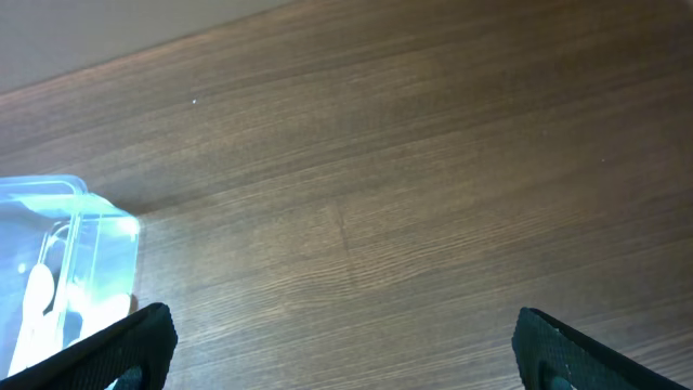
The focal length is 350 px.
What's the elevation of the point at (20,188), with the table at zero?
0.089 m
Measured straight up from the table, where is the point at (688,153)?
0.000 m
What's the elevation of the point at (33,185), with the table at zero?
0.093 m
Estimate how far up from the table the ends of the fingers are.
0.262 m
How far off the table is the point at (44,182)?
0.097 m
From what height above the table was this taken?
0.363 m
